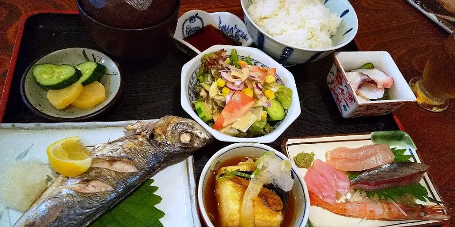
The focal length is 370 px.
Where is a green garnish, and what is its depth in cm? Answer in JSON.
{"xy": [401, 192], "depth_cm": 37.1}
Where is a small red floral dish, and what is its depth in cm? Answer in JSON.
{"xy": [349, 91], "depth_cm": 39.3}
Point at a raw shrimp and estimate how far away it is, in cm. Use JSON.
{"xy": [381, 209], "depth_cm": 35.1}
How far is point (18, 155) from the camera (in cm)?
32.6
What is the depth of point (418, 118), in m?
0.437
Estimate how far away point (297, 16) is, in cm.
43.0
